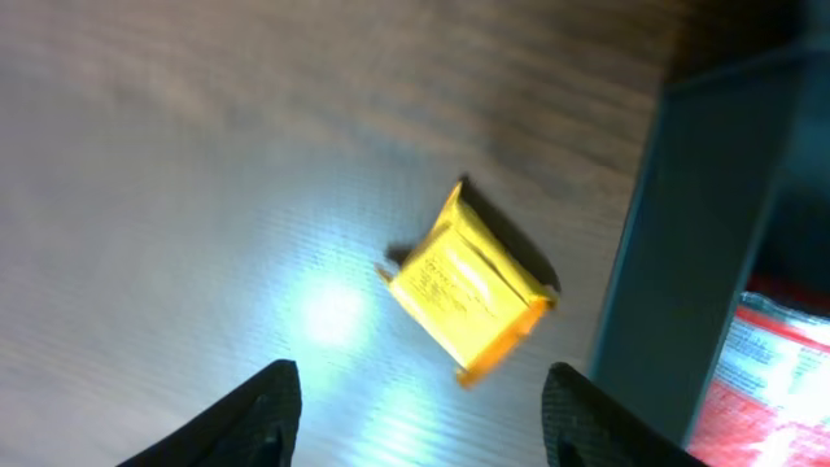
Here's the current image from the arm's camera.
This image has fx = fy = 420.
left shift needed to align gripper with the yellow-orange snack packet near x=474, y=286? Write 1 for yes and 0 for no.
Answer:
0
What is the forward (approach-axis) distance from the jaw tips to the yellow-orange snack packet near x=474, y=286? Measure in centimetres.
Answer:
It's 8.8 centimetres.
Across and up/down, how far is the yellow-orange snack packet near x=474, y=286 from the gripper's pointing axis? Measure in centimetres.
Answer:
Move 2.6 centimetres right and 3.2 centimetres down.
